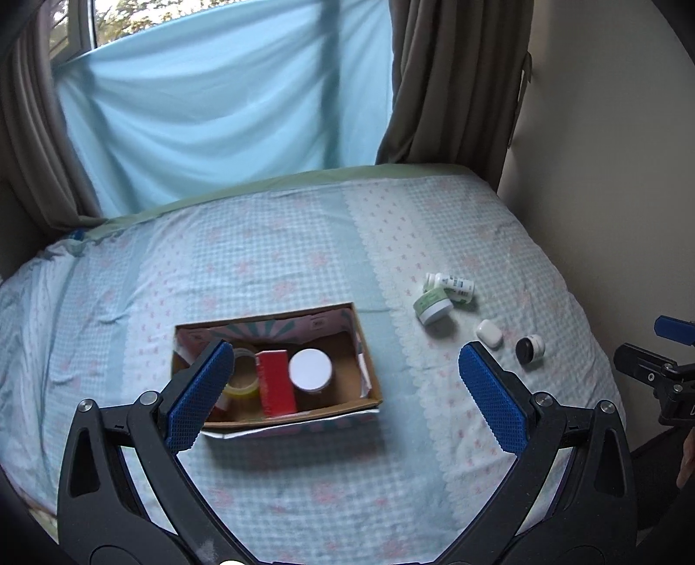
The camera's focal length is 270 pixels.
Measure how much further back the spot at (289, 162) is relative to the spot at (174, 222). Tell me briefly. Looks like 12.3 in.
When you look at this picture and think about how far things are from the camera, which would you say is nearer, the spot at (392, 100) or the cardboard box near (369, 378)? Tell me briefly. Going with the cardboard box near (369, 378).
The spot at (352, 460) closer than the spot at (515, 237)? yes
